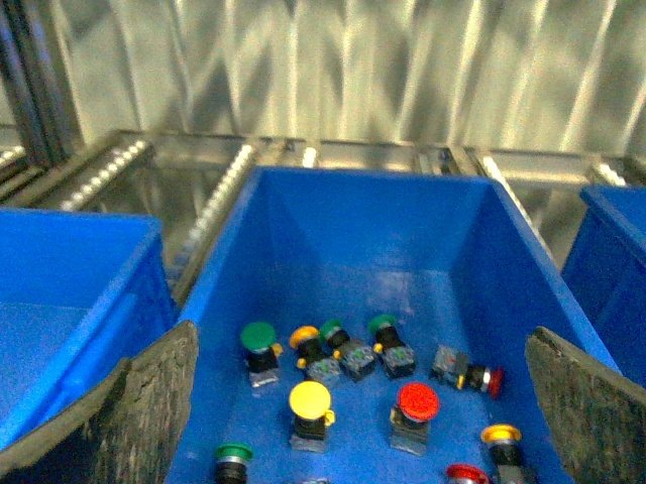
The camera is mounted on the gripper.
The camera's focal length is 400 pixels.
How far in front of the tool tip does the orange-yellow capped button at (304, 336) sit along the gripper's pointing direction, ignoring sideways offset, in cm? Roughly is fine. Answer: 31 centimetres.
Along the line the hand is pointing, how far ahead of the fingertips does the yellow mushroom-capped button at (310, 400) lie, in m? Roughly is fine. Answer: 0.20 metres.
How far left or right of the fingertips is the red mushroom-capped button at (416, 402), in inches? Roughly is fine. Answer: 3 inches to the right.
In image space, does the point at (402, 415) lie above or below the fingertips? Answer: Below.
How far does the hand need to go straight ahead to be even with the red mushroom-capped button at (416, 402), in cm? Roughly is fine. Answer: 19 centimetres.
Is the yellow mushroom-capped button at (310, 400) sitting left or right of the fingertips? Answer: Left.
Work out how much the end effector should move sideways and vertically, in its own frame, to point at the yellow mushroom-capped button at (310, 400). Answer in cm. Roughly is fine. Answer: 2 centimetres to the left, 27 centimetres down.
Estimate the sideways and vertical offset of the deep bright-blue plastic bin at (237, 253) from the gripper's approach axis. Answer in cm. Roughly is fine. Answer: 11 centimetres to the left, 17 centimetres down.
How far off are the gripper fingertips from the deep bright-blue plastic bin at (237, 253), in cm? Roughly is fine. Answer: 38 centimetres.
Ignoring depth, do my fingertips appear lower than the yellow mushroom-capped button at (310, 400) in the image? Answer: No.
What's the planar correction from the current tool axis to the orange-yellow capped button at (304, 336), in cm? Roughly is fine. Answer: 3 centimetres to the left, 29 centimetres down.
